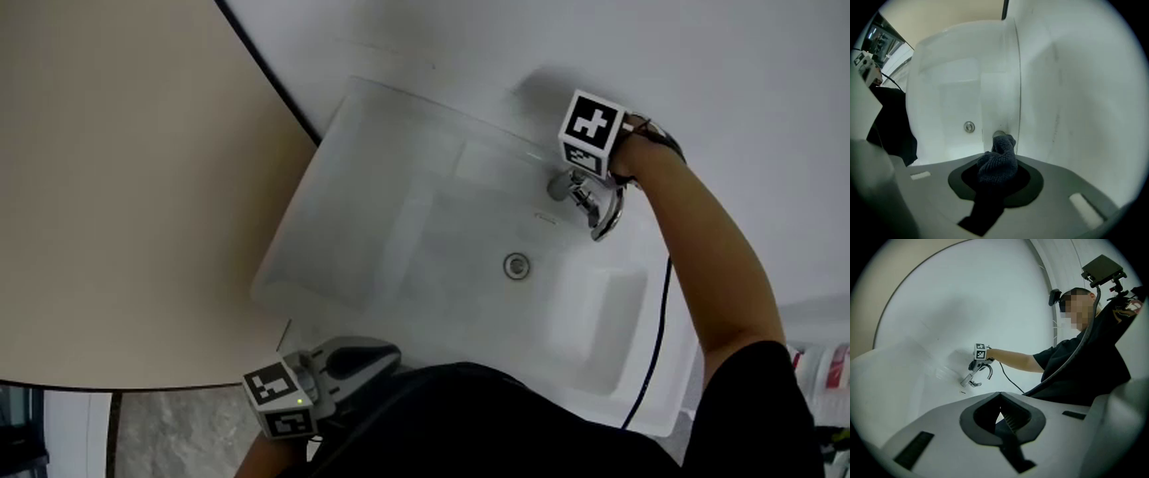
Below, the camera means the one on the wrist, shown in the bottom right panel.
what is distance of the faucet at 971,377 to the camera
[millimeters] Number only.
516
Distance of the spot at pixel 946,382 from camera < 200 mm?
No
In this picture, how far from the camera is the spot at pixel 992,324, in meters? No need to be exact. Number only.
0.53
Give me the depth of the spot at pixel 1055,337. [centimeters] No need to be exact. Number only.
156
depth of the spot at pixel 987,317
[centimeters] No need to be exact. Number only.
49
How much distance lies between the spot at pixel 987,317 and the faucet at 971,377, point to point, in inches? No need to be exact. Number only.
19
